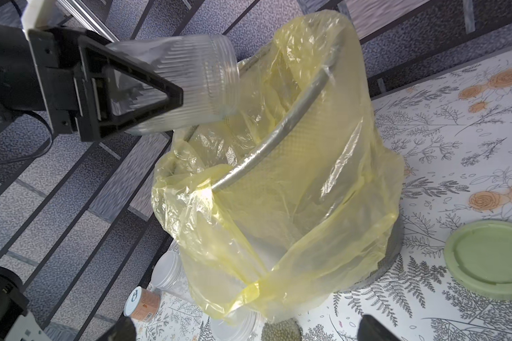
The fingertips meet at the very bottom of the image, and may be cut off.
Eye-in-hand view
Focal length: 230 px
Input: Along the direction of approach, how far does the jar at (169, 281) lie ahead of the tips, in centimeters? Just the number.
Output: 18.7
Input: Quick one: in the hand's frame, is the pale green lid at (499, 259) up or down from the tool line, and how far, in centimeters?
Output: down by 7.1
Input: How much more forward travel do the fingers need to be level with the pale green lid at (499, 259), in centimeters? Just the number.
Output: 12.7
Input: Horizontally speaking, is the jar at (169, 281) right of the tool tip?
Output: no
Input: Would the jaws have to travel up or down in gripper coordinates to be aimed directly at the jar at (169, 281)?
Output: down
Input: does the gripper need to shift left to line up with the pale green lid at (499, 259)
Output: no
